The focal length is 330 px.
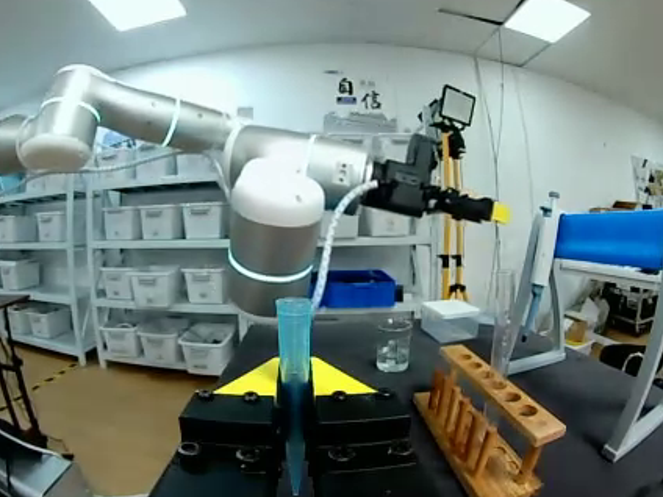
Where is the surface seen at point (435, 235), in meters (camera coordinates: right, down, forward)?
(0.654, -0.081, 2.002)

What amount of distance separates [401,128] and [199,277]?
74.81 inches

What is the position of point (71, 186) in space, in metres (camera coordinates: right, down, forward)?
(-1.881, -0.449, 1.824)

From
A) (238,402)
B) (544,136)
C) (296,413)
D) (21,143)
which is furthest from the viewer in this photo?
(544,136)

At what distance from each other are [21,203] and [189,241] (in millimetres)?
2202

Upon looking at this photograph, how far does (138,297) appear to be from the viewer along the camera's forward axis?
71.84 inches

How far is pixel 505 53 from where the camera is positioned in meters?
2.423

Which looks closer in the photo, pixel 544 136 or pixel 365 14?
pixel 365 14

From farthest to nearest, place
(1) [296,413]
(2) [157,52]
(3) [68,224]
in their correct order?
(2) [157,52], (3) [68,224], (1) [296,413]

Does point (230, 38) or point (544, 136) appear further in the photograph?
point (544, 136)

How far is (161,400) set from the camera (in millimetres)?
1617

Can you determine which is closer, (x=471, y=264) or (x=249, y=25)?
(x=249, y=25)

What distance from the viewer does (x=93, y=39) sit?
1778 mm

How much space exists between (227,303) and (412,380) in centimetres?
171.2

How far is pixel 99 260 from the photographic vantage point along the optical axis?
7.308ft

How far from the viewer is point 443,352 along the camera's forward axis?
0.414m

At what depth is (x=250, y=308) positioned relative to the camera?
0.350m

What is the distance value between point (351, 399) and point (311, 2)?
254.4 cm

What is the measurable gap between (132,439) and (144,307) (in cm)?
90.3

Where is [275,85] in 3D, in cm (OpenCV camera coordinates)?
(-43.3, -134.4, 245.3)

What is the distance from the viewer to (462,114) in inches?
70.46

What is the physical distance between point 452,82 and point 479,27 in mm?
594

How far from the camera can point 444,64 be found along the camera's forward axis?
253.0cm
